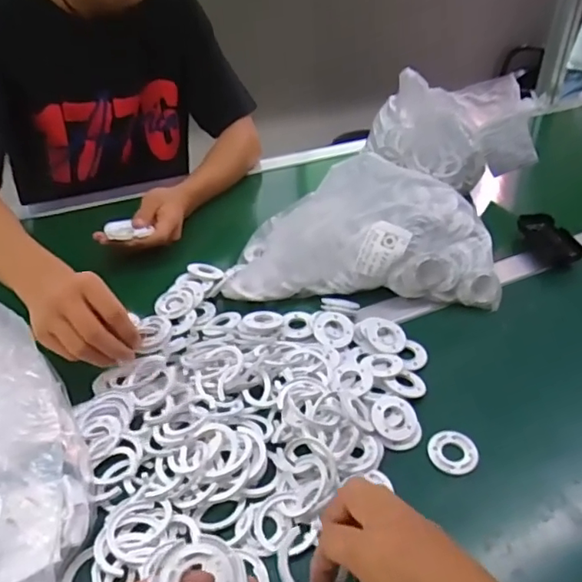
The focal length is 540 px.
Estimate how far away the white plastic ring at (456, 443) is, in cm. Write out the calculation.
Opposite edges: (427, 453), (479, 453)
Physical size ~ 4.7 cm
Apparent size = 479 - 427 = 52 px
Depth = focal length * physical size / apparent size = 540 * 4.7 / 52 = 48.8 cm
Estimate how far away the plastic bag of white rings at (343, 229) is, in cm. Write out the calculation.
Opposite edges: (221, 287), (501, 296)
Physical size ~ 34.2 cm
Apparent size = sqrt((501 - 221)**2 + (296 - 287)**2) = 280 px
Depth = focal length * physical size / apparent size = 540 * 34.2 / 280 = 66.0 cm
